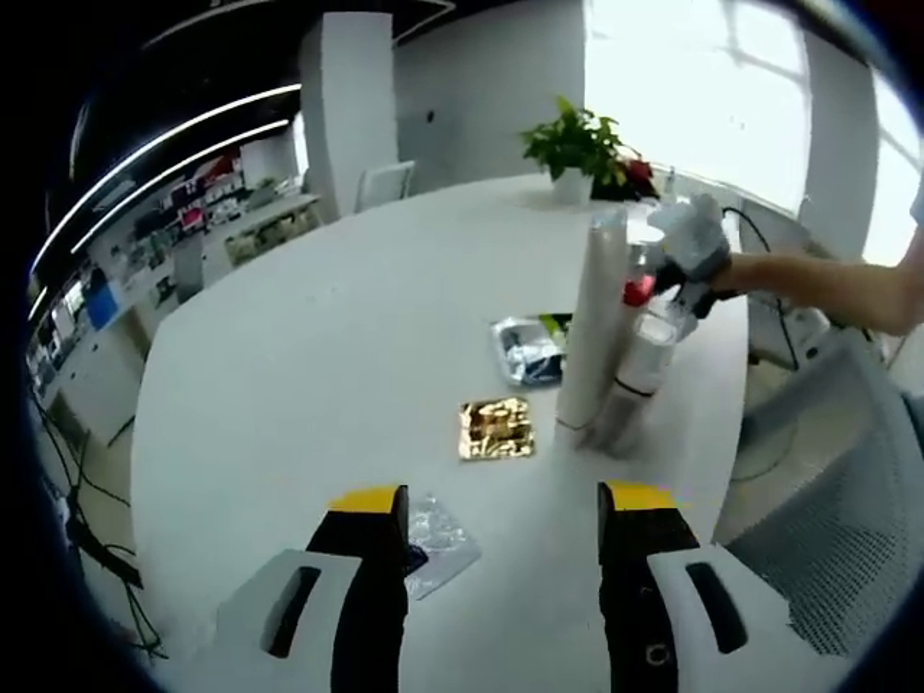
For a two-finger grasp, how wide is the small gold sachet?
6.3 cm
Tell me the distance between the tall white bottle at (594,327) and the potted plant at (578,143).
93.0 cm
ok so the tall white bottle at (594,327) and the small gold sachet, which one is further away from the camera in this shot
the small gold sachet
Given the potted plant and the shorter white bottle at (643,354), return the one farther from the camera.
the potted plant
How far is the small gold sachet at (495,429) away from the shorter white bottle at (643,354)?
14.3 cm
